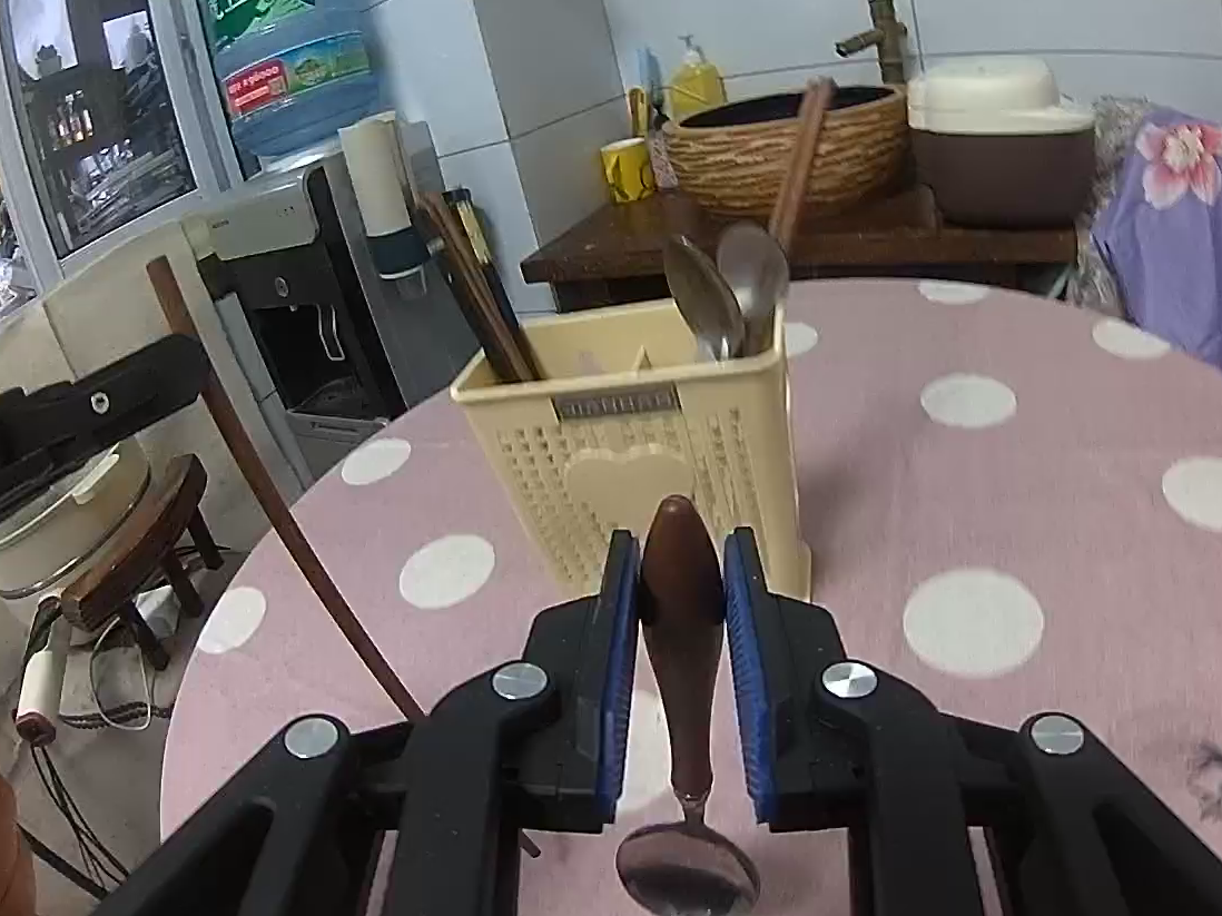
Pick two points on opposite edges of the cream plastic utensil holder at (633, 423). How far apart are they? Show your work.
Actual span ≈ 13.2 cm
Edges: (497, 475), (792, 443)
Span in the image = √((792 − 497)² + (475 − 443)²) = 297 px
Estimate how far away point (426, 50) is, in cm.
96.2
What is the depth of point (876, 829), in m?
0.05
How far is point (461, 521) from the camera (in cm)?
46.5
